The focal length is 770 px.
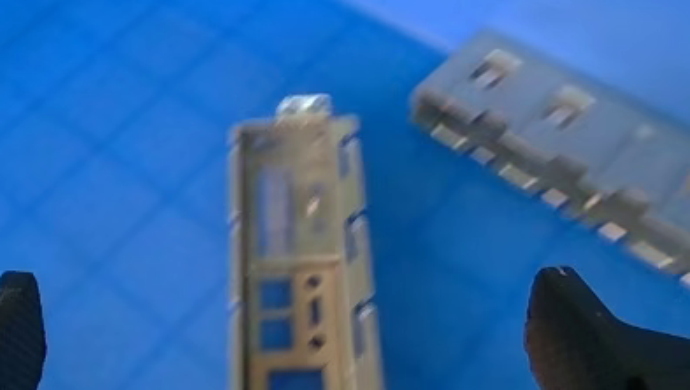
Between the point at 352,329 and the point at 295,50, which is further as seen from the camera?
the point at 295,50

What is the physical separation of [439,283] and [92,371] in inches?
4.05

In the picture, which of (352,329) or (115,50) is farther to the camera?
(115,50)

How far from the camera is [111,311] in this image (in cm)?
21.9

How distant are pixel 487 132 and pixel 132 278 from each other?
11.7cm

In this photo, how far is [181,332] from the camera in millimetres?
216

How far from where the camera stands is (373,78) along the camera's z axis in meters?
0.270

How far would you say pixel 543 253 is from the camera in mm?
228

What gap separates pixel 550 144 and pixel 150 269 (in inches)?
4.88

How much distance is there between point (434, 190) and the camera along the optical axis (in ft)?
0.797

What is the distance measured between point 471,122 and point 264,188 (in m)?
0.067

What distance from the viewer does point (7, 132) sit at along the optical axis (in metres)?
0.259

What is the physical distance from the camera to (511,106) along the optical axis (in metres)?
0.242

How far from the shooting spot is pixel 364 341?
0.657 feet

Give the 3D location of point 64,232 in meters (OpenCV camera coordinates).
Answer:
(-0.090, 0.012, 0.235)

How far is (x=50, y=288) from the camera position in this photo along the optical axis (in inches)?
8.82

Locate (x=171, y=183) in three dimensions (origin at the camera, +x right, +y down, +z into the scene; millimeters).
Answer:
(-57, -4, 246)

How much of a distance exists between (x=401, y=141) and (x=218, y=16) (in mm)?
90

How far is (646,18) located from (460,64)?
0.182ft

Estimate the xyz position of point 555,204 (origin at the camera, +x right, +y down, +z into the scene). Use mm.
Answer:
(61, 3, 236)
